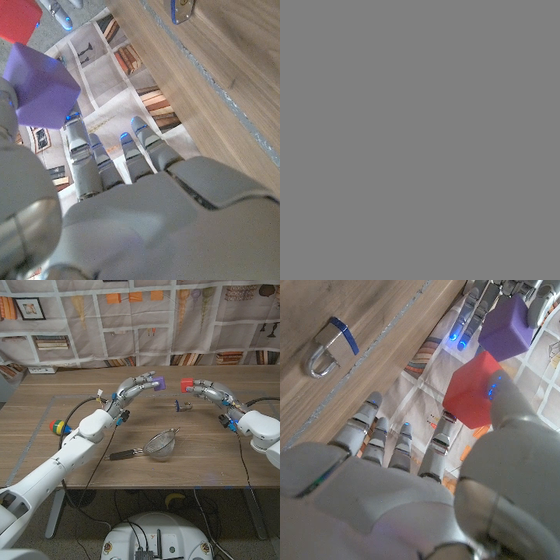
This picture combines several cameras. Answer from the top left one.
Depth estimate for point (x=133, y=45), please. 671 millimeters
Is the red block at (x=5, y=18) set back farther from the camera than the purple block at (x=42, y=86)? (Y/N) Y
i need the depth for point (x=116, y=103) 634 millimeters
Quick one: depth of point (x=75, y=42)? 804 millimeters
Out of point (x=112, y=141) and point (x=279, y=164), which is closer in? point (x=279, y=164)
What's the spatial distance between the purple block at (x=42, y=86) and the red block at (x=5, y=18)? 93 millimeters
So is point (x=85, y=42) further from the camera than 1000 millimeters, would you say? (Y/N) N
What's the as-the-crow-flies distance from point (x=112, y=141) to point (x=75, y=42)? 530 millimeters
